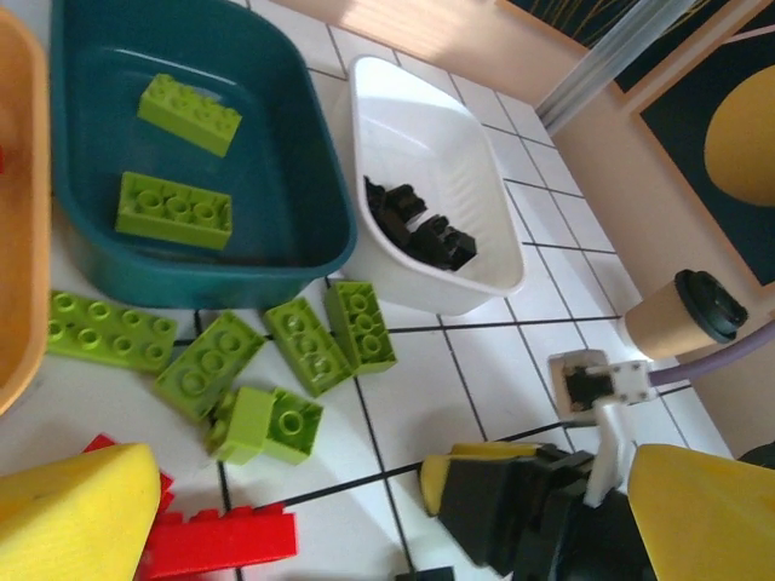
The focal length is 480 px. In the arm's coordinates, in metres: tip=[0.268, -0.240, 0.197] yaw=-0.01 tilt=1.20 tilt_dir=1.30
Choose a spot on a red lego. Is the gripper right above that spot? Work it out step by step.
Red lego: pixel (224, 538)
Going straight down, the gripper lands at: (181, 568)
Gap right in the picture ≈ 0.015 m
Gap up in the picture ≈ 0.012 m
Picture right, in the arm's axes = (cos(yaw), sin(yaw)) = (cos(-0.01), sin(-0.01)) = (1.000, -0.010)
Picture up, in the arm's axes = (-sin(yaw), cos(yaw)) = (0.010, 1.000)
Move = gap right × picture right + gap up × picture up = 0.015 × (1.000, -0.010) + 0.012 × (0.010, 1.000) = (0.015, 0.012) m
New position = tip + move = (0.268, -0.240) + (0.015, 0.012) = (0.283, -0.228) m
Length of the move = √(0.015² + 0.012²) = 0.019 m
Lined up (within 0.02 m)? 0.019 < 0.02, so yes
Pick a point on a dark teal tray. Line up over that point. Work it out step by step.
Dark teal tray: pixel (297, 145)
Going straight down, the gripper lands at: (181, 568)
Gap right in the picture ≈ 0.010 m
Gap up in the picture ≈ 0.282 m
Picture right, in the arm's axes = (cos(yaw), sin(yaw)) = (cos(-0.01), sin(-0.01)) = (1.000, -0.010)
Picture up, in the arm's axes = (-sin(yaw), cos(yaw)) = (0.010, 1.000)
Move = gap right × picture right + gap up × picture up = 0.010 × (1.000, -0.010) + 0.282 × (0.010, 1.000) = (0.013, 0.282) m
New position = tip + move = (0.268, -0.240) + (0.013, 0.282) = (0.281, 0.042) m
Length of the move = √(0.013² + 0.282²) = 0.282 m
Lined up already (within 0.02 m)? 0.282 ≥ 0.02, so no
